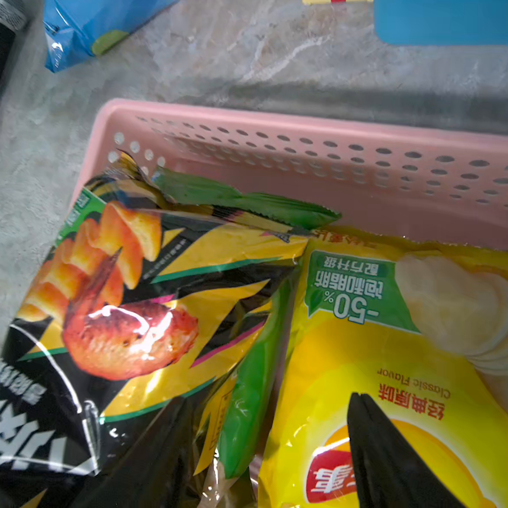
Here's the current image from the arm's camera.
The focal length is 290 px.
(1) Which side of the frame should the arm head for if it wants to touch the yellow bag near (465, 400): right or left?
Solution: right
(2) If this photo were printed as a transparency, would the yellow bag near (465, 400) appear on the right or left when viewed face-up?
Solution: right
